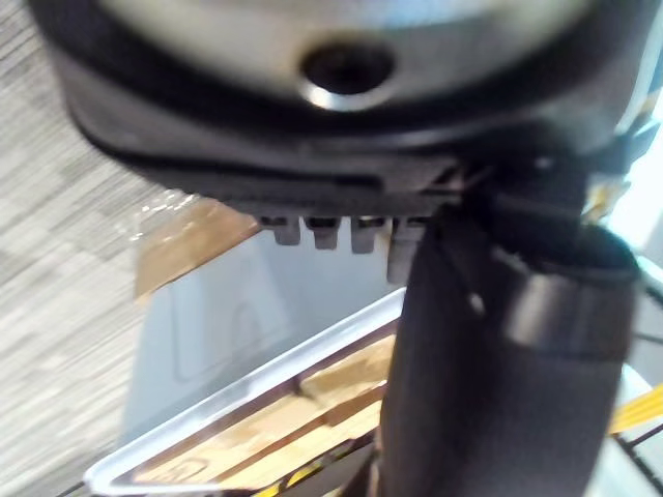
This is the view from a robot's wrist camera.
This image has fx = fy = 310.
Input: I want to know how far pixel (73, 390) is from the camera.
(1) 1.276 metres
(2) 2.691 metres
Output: (1) 1.276 metres
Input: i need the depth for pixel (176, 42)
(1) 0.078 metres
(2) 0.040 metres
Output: (2) 0.040 metres
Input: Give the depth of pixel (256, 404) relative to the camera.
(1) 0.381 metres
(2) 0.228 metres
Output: (1) 0.381 metres
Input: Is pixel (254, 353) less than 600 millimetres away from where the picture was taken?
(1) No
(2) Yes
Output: (2) Yes
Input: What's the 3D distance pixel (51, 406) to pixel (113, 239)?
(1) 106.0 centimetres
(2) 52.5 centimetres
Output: (1) 106.0 centimetres
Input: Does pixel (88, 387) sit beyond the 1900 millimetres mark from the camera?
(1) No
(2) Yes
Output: (1) No
